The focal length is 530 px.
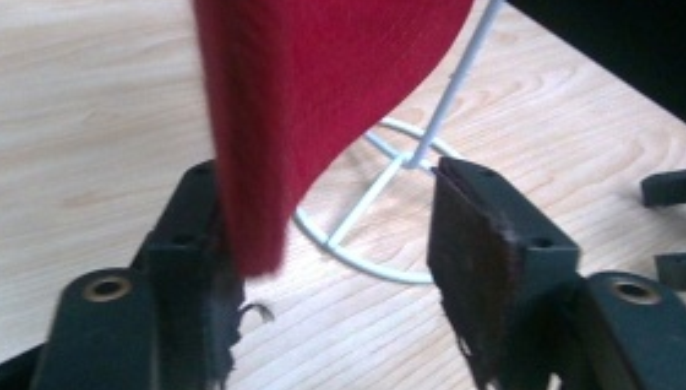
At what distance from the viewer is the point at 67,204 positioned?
245mm

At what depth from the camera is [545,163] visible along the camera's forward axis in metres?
0.402

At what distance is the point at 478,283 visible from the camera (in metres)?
0.087

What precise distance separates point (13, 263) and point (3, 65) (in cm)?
14.8

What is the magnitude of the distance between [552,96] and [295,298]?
34.0 cm

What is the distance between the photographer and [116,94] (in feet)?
1.016

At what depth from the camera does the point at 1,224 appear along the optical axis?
22.6 centimetres

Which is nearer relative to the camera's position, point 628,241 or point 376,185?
point 376,185

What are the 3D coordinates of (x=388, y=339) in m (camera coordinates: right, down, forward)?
(0.020, 0.067, 0.250)

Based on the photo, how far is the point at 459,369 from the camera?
0.252 meters

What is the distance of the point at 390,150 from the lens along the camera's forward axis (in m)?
0.318

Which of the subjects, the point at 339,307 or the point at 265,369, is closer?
the point at 265,369

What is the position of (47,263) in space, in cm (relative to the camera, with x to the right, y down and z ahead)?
(-12.9, 3.0, 22.1)

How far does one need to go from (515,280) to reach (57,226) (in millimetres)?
222

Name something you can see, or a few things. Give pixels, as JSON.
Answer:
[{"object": "brim", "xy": [322, 50]}]

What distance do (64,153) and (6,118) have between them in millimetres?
41

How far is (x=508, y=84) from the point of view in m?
0.475

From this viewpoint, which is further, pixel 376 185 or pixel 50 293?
pixel 376 185
